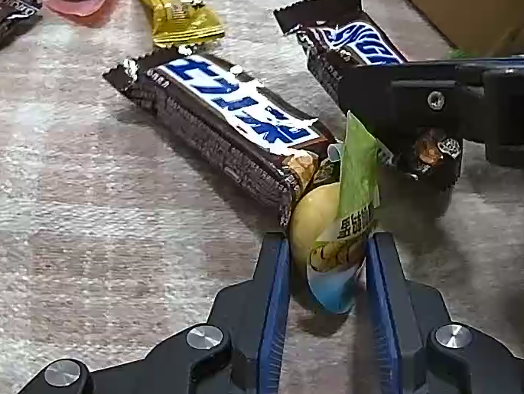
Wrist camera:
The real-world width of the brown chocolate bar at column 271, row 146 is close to 0.029 m.
